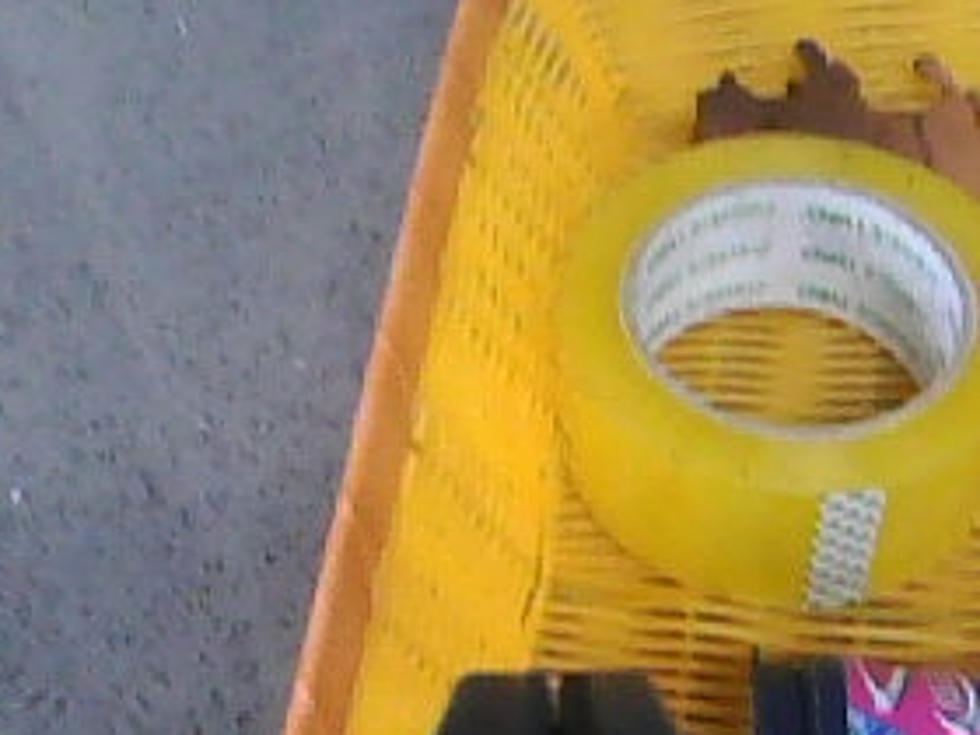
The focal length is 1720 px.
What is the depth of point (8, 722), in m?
0.411
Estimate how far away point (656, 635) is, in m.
0.405
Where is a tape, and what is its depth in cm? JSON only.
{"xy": [785, 516], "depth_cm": 37.4}
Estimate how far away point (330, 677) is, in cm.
32.8
